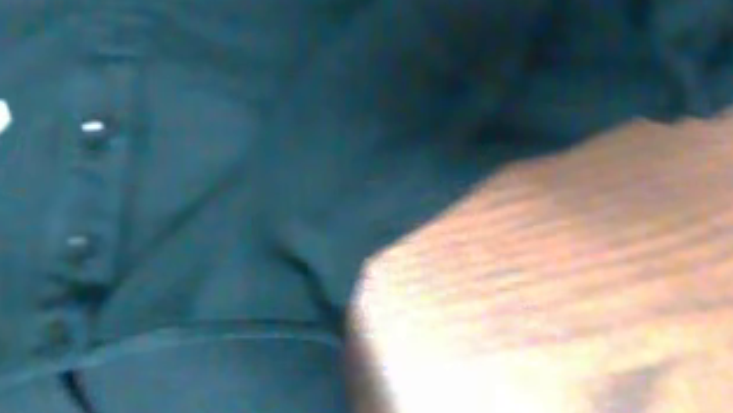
Using depth, how far is the shirt near <137, 92> from the spot at <358, 59>? Give it in millimetres. A rough figure will do. Return JSON.

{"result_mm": 89}

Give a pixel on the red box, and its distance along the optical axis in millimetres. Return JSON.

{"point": null, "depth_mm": null}

